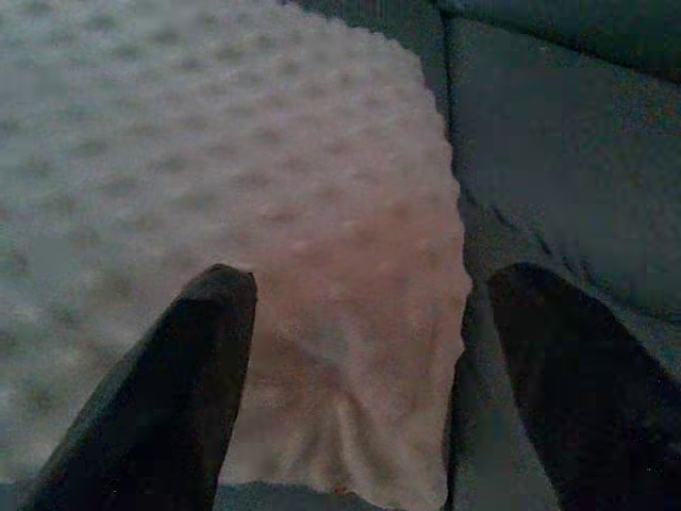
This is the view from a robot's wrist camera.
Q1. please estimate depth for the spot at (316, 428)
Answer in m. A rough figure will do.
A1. 0.14 meters.

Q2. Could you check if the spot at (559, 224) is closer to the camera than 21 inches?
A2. Yes.

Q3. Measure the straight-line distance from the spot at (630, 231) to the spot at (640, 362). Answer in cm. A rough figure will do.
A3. 28 centimeters.

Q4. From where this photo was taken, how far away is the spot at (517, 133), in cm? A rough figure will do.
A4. 33 centimeters.

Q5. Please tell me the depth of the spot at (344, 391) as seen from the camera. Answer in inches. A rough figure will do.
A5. 5 inches.

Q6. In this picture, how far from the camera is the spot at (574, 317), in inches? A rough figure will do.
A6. 3 inches.

